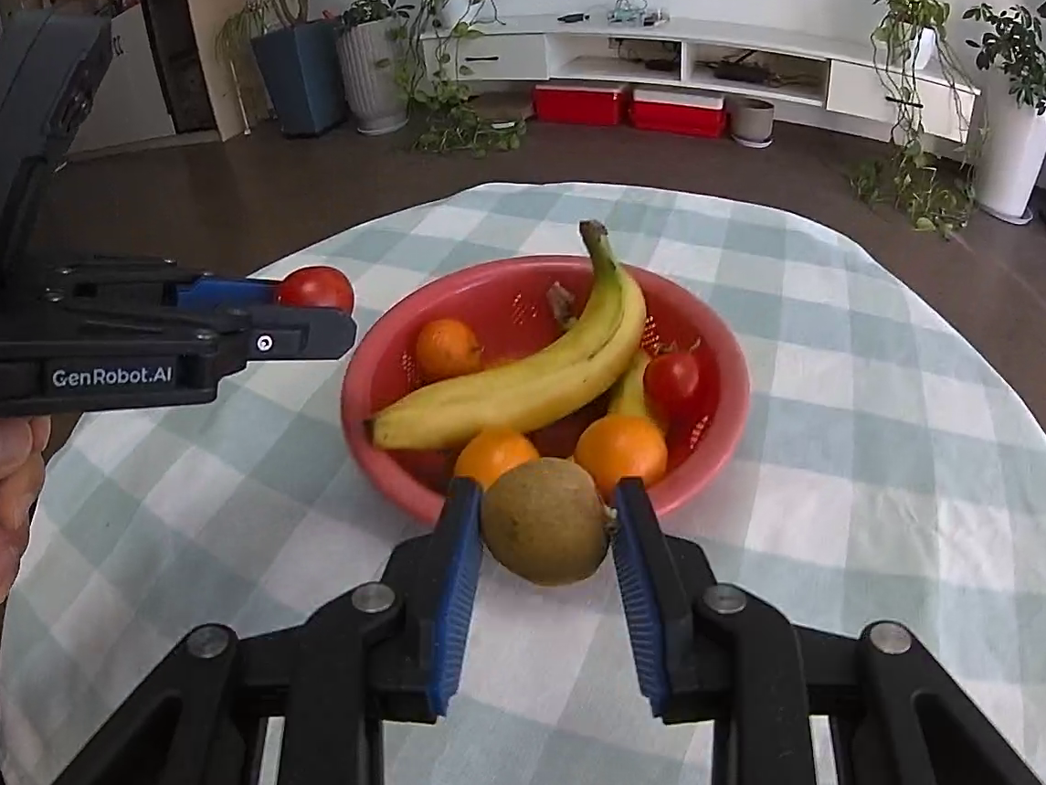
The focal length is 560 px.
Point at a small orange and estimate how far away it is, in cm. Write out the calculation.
Location: (449, 350)
Edge pixels: (416, 354), (478, 342)
Span in pixels = √((478 - 416)² + (354 - 342)²) = 63 px
Physical span ≈ 3.4 cm
Depth = focal length · physical span / span in pixels = 560 · 3.4 / 63 = 30.2 cm
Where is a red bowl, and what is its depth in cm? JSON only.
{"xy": [499, 297], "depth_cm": 33.7}
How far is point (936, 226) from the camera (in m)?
1.37
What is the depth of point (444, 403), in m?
0.23
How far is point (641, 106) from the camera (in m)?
1.91
